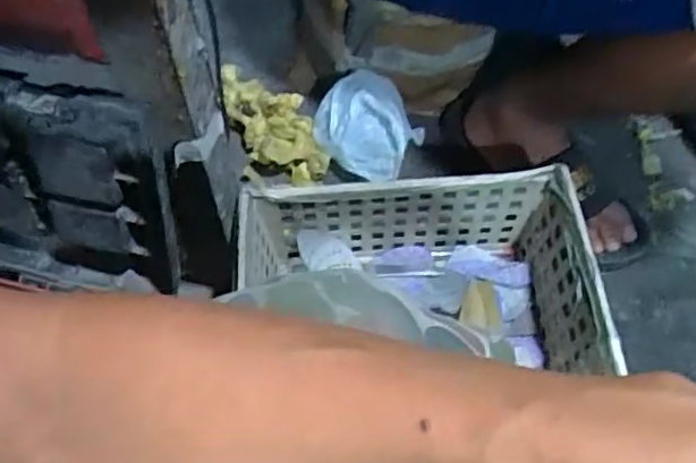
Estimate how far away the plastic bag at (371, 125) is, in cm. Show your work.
Edge pixels: (364, 70), (364, 180)
Real size ≈ 13.9 cm
Apparent size = 180 − 70 = 110 px
Focal length ≈ 650 px
Distance = focal length × real size / apparent size = 650 × 13.9 / 110 = 82.1 cm
